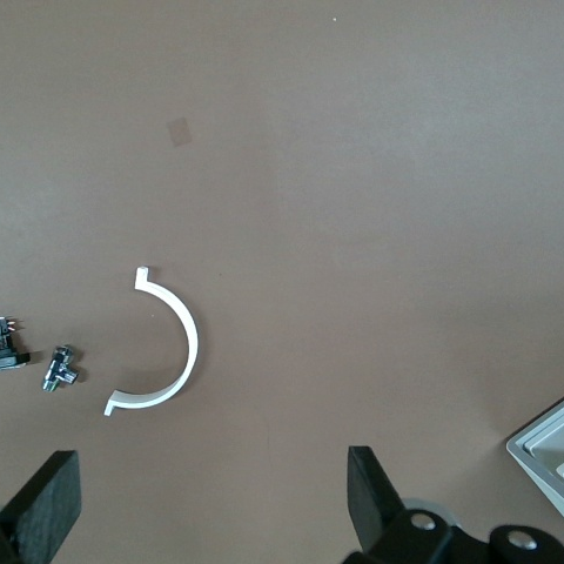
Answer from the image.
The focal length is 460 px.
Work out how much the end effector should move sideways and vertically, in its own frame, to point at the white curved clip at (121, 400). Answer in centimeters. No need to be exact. You'd move 15 cm to the left and 12 cm down.
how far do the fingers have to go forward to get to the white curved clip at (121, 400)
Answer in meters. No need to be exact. It's 0.40 m.
